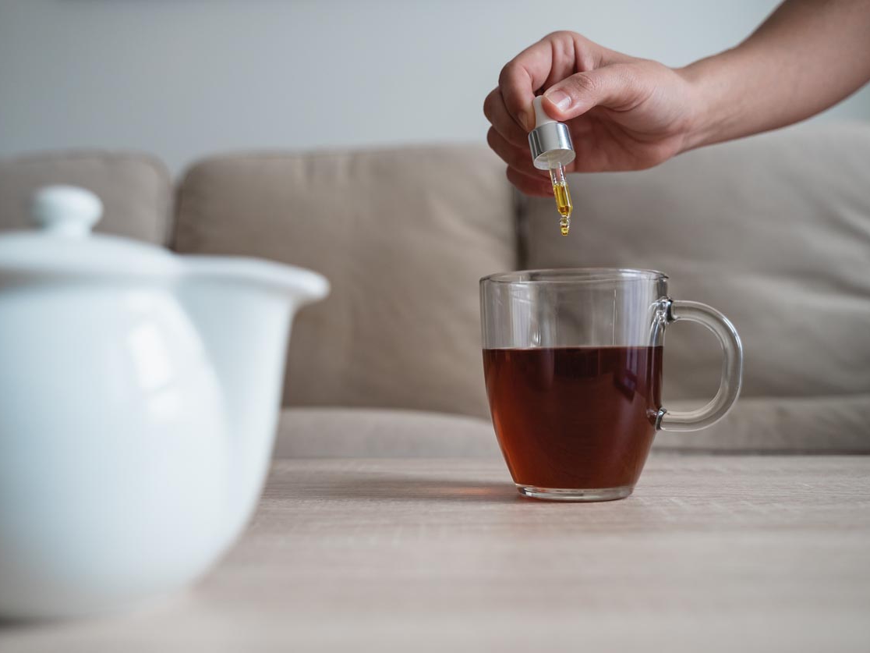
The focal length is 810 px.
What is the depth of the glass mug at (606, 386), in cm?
48.1
